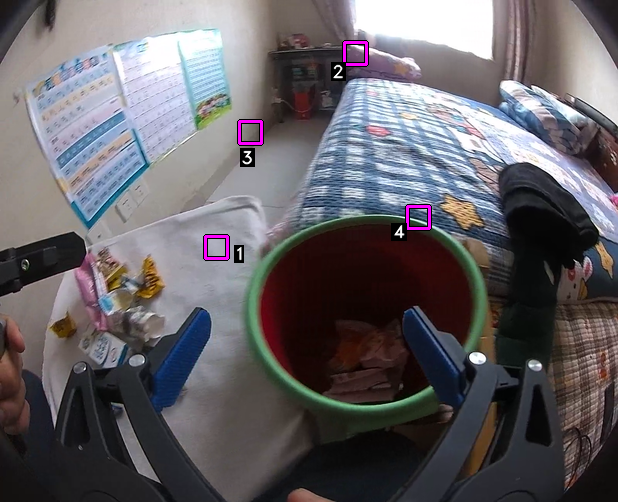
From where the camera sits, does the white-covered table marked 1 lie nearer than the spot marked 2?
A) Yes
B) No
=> A)
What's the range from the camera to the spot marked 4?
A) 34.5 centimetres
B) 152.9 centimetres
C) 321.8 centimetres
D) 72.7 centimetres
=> A)
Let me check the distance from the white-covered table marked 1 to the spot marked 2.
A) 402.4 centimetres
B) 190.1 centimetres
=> B)
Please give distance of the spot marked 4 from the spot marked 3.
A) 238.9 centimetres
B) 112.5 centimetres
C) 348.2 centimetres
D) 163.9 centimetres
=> D)
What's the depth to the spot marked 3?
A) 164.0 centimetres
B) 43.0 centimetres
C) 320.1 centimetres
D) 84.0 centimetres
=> A)
